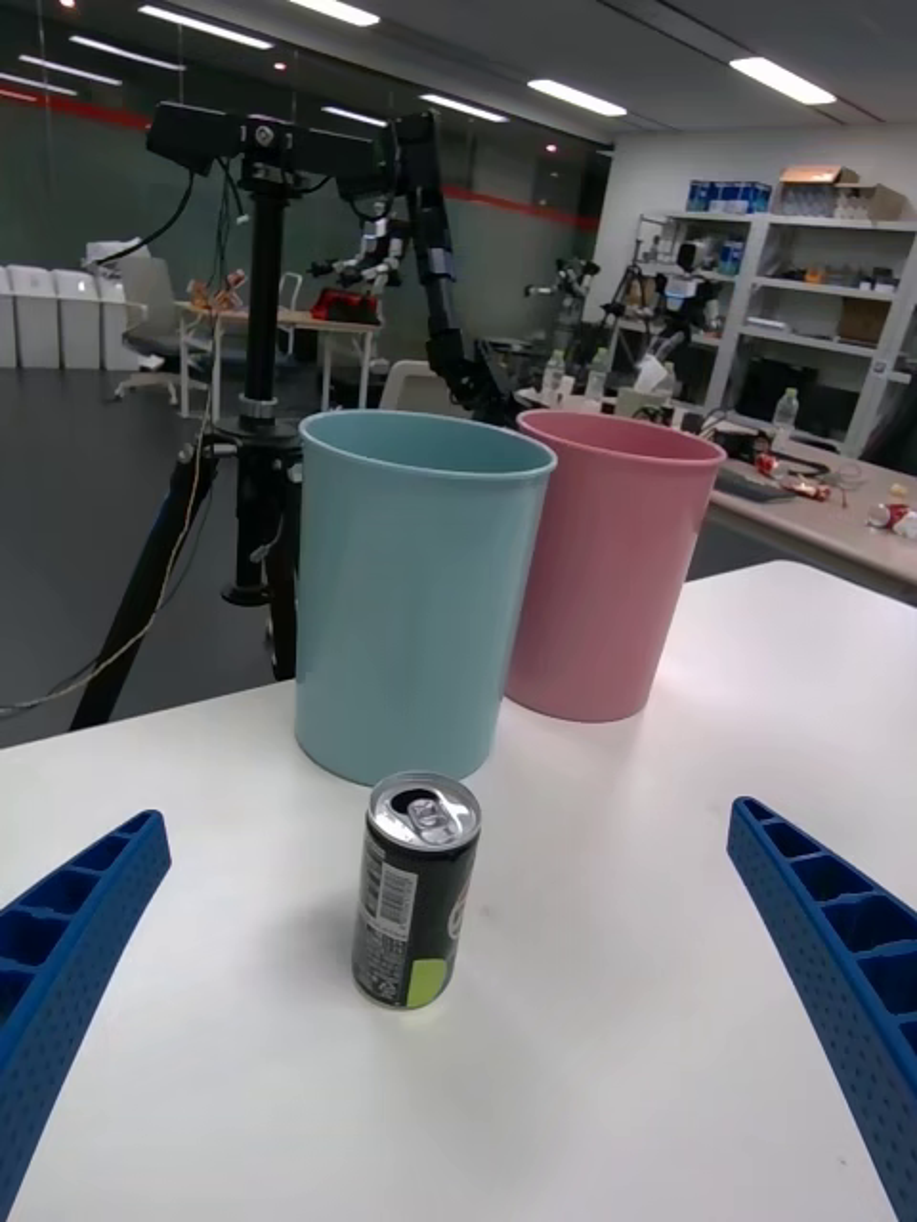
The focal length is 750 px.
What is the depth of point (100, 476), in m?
3.837
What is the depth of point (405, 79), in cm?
651.5
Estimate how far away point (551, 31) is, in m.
5.524
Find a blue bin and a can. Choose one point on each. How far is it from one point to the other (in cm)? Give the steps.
Blue bin: pixel (411, 590), depth ≈ 43.7 cm
Can: pixel (417, 888), depth ≈ 32.5 cm
Offset in the image plane ≈ 13.3 cm
Depth offset = 43.7 − 32.5 = 11.2 cm
Total distance = √(offset in the image plane² + depth offset²) = √(13.3² + 11.2²) = 17.4 cm
